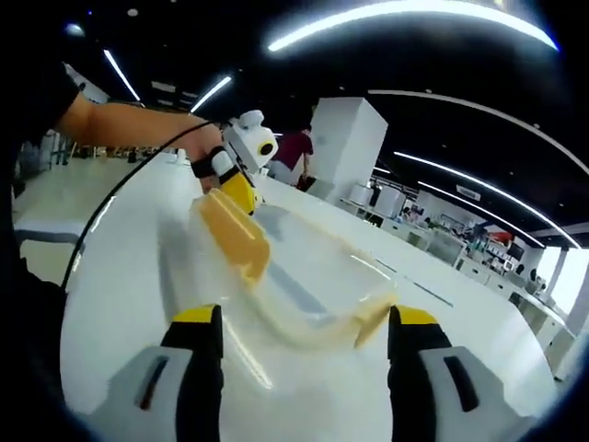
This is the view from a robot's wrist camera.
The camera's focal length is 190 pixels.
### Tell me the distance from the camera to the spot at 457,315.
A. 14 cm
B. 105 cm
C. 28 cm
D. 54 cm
C

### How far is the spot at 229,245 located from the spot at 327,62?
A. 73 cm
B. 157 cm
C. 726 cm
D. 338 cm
D

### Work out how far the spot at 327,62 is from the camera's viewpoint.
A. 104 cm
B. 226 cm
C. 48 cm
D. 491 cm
B

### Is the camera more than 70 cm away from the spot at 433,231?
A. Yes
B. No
A

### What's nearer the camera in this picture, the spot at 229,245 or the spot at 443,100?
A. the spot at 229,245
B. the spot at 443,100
A

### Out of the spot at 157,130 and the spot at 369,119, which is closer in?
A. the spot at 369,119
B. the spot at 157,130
B

